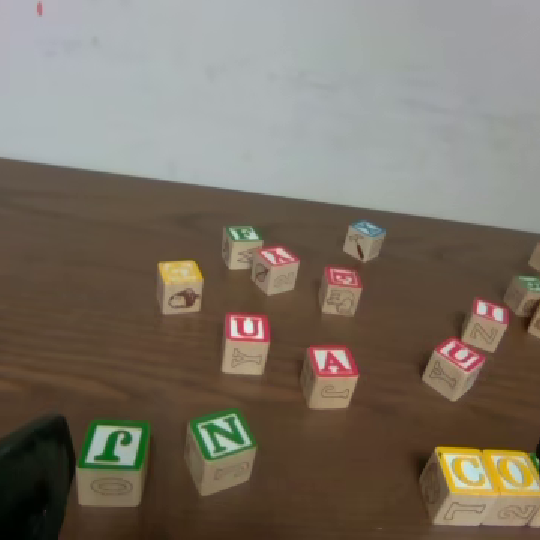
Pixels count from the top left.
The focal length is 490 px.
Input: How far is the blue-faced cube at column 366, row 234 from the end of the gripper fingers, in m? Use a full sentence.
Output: The blue-faced cube at column 366, row 234 sits 0.423 metres from the gripper's fingertips.
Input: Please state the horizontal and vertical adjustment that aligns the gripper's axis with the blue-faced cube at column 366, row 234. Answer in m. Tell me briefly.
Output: Go 0.067 metres to the right and 0.117 metres down.
